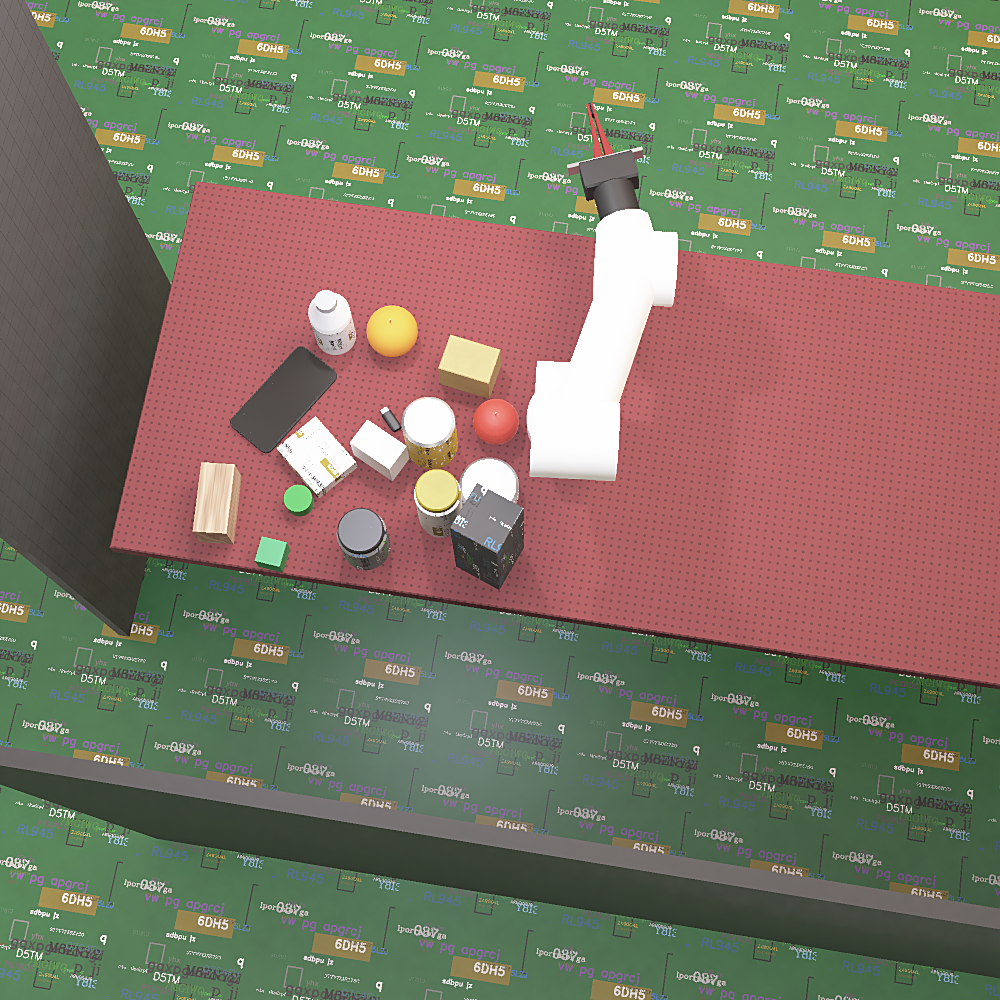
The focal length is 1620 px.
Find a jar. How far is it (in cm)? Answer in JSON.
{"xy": [437, 502], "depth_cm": 216.3}
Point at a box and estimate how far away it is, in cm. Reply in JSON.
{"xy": [379, 450], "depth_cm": 226.7}
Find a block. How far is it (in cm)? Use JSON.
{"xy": [272, 554], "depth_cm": 225.2}
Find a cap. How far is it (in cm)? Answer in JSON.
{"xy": [299, 500], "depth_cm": 228.4}
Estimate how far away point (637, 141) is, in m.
3.255
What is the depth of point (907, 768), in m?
2.902
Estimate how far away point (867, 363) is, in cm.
235.8
